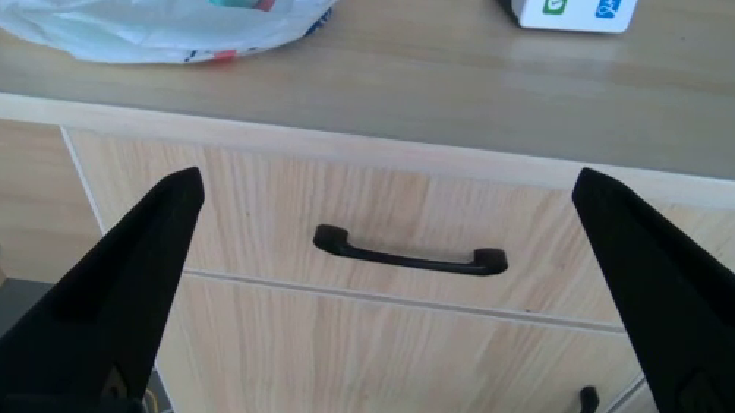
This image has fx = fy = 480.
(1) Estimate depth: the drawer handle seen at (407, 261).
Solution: 30.1 cm
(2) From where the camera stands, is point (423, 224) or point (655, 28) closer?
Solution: point (423, 224)
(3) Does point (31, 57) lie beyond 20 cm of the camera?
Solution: yes
